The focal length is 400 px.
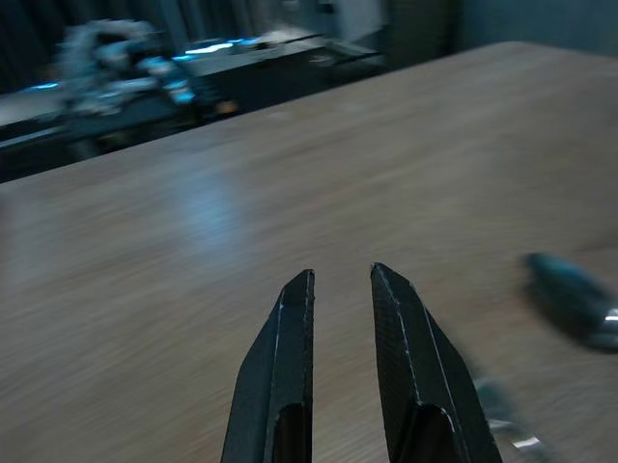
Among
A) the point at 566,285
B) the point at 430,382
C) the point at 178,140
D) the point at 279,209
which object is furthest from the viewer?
the point at 178,140

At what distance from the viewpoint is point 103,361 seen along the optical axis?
23.4 cm

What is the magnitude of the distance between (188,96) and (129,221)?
41.88 inches

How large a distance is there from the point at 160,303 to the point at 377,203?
0.633 feet

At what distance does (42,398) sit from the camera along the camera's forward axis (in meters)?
0.218

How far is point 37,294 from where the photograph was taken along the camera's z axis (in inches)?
11.48

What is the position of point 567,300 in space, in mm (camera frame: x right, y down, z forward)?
(149, 41, 228)

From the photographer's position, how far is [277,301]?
0.094 meters

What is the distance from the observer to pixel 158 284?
28.7 centimetres

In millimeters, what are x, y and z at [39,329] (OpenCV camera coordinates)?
(-181, 66, 262)

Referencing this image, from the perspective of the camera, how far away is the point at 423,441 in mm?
68

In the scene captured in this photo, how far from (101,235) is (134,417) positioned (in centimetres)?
19.7

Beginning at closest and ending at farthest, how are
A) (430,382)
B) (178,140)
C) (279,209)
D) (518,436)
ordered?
1. (430,382)
2. (518,436)
3. (279,209)
4. (178,140)

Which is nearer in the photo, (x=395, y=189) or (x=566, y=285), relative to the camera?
(x=566, y=285)

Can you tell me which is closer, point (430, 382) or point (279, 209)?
point (430, 382)

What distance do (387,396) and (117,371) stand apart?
20.0 cm

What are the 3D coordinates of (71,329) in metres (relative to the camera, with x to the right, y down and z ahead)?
(-0.157, 0.065, 0.259)

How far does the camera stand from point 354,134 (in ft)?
1.542

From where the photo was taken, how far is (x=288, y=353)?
2.88 inches

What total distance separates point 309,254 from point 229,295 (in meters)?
0.067

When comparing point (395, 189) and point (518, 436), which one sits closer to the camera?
point (518, 436)

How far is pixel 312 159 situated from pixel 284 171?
0.121 feet

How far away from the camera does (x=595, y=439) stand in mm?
175
